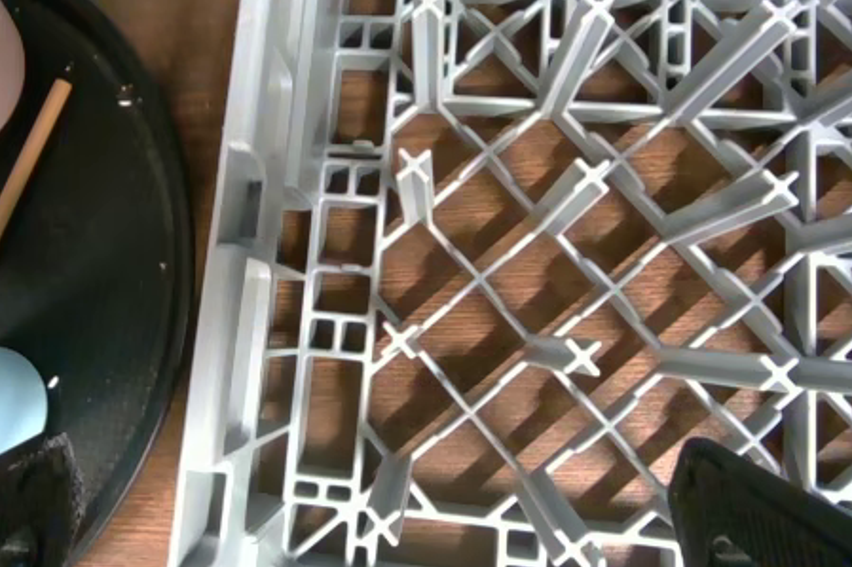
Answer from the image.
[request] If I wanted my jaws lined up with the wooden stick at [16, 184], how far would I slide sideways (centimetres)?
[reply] 17.2 cm to the left
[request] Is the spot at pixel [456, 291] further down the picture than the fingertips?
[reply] no
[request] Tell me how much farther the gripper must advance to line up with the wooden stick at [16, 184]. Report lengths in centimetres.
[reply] 21.0 cm
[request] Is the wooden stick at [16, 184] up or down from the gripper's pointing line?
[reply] down
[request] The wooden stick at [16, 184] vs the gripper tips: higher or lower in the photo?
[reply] higher
